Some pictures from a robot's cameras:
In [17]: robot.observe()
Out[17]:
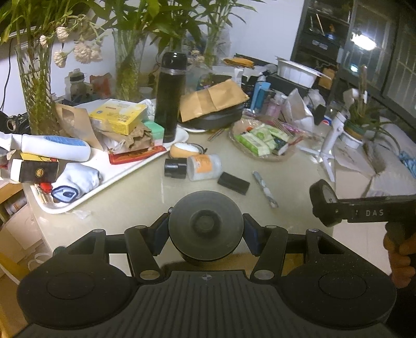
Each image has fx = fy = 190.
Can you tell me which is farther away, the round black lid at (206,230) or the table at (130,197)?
the table
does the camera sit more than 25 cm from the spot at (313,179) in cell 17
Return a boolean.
true
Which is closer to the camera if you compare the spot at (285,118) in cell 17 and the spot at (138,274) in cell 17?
the spot at (138,274) in cell 17
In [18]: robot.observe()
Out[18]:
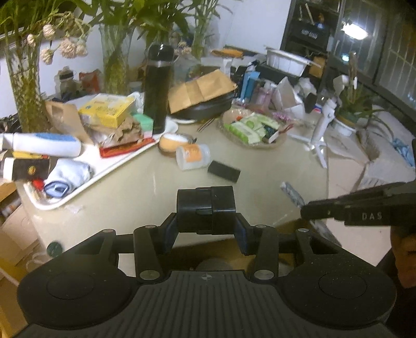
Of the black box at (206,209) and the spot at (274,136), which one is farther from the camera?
the spot at (274,136)
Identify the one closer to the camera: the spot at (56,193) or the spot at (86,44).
the spot at (86,44)
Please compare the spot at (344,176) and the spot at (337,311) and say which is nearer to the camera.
the spot at (337,311)
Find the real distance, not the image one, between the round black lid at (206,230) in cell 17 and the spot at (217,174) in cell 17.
28.7 cm
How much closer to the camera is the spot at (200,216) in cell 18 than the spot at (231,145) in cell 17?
43.4 cm
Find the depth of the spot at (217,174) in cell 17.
41.4 cm
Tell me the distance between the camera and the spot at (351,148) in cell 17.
130.7 cm
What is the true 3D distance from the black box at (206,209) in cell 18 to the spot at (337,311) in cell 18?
10.7 cm
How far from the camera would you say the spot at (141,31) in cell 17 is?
37.0 cm
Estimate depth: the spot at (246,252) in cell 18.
10.2 cm
